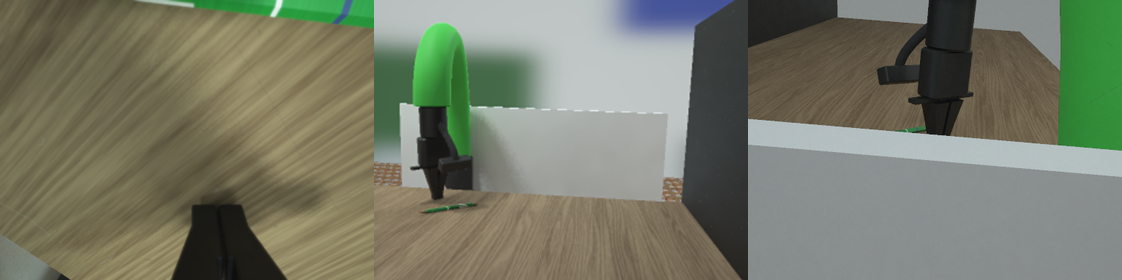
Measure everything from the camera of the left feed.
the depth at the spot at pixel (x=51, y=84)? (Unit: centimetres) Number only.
8.4
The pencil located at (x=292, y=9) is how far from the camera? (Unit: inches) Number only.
2.5
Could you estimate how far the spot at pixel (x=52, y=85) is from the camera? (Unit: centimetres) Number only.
8.4
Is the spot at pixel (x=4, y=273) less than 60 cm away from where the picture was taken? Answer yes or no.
Yes.
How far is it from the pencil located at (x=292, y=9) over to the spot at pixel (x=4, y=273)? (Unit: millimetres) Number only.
544
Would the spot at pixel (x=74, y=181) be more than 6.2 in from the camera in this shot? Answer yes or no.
No.
